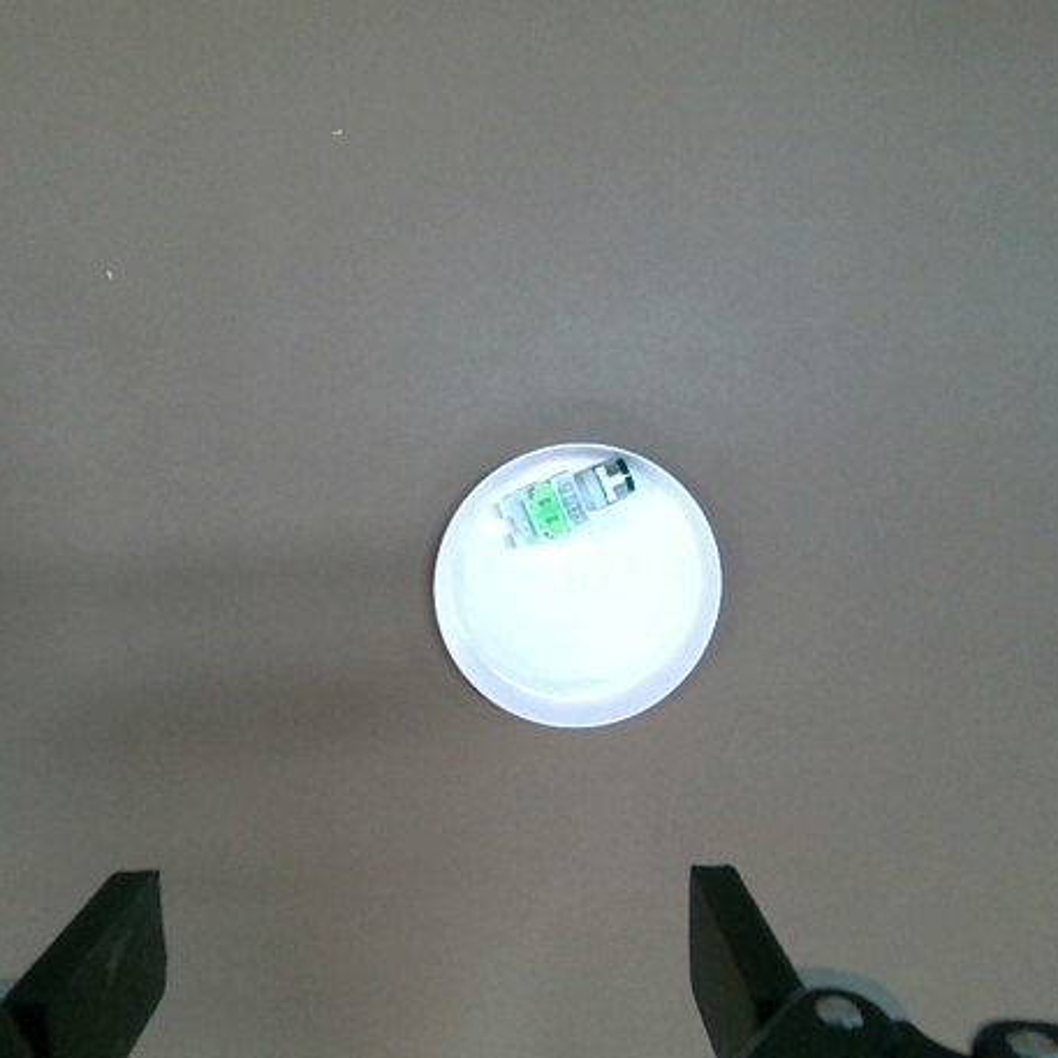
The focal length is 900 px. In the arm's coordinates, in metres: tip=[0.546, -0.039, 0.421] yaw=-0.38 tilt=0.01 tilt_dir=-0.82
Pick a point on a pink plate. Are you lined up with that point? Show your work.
Pink plate: at (582, 640)
Going straight down, the gripper lands at: (458, 574)
Offset right in the image ~ 0.081 m
Offset up in the image ~ -0.045 m
Image right, in the arm's axes = (cos(yaw), sin(yaw)) = (cos(-0.38), sin(-0.38)) = (0.929, -0.371)
Image up, in the arm's axes = (-sin(yaw), cos(yaw)) = (0.371, 0.929)
Move = offset right * image right + offset up * image up = 0.081 * (0.929, -0.371) + (-0.045) * (0.371, 0.929) = (0.059, -0.072) m
Target = tip + move = (0.546, -0.039) + (0.059, -0.072) = (0.605, -0.111) m
Length of the move = sqrt(0.059**2 + (-0.072)**2) = 0.093 m
Lined up (within 0.02 m)? 0.093 >= 0.02, so no
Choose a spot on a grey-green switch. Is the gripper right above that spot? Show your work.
Grey-green switch: at (563, 505)
Going straight down, the gripper lands at: (458, 574)
Offset right in the image ~ 0.066 m
Offset up in the image ~ 0.046 m
Image right, in the arm's axes = (cos(yaw), sin(yaw)) = (cos(-0.38), sin(-0.38)) = (0.929, -0.371)
Image up, in the arm's axes = (-sin(yaw), cos(yaw)) = (0.371, 0.929)
Move = offset right * image right + offset up * image up = 0.066 * (0.929, -0.371) + 0.046 * (0.371, 0.929) = (0.078, 0.018) m
Target = tip + move = (0.546, -0.039) + (0.078, 0.018) = (0.624, -0.021) m
Length of the move = sqrt(0.078**2 + 0.018**2) = 0.080 m
Lined up (within 0.02 m)? 0.080 >= 0.02, so no
